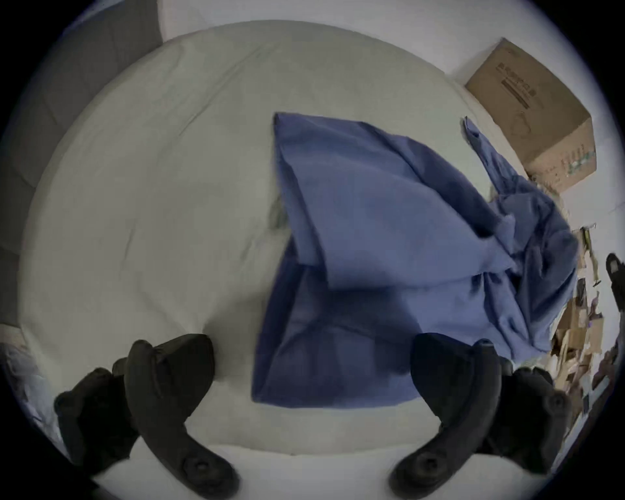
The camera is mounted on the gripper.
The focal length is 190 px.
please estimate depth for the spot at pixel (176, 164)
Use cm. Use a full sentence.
The spot at pixel (176, 164) is at a depth of 9.9 cm.
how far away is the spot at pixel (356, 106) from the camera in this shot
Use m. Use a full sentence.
Relative to the camera, the spot at pixel (356, 106) sits at a depth of 0.139 m.
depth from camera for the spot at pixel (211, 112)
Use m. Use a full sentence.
The camera sees the spot at pixel (211, 112) at a depth of 0.110 m.
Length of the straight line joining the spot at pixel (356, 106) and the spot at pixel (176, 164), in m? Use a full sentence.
The 3D distance between the spot at pixel (356, 106) and the spot at pixel (176, 164) comes to 0.164 m.
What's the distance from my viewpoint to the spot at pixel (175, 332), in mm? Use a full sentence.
Relative to the camera, the spot at pixel (175, 332) sits at a depth of 81 mm.
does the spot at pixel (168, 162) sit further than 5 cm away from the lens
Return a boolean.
true
